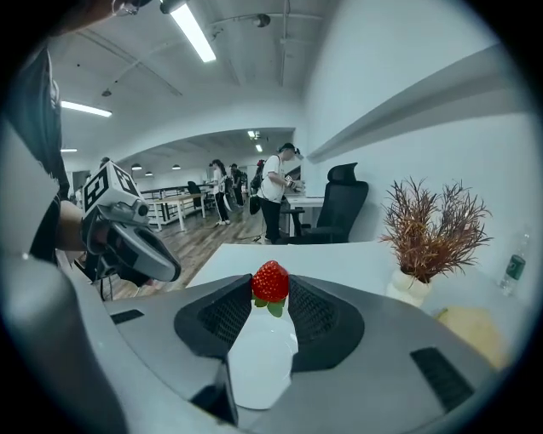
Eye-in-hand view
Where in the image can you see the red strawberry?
(270,281)
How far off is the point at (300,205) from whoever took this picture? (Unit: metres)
1.56 meters
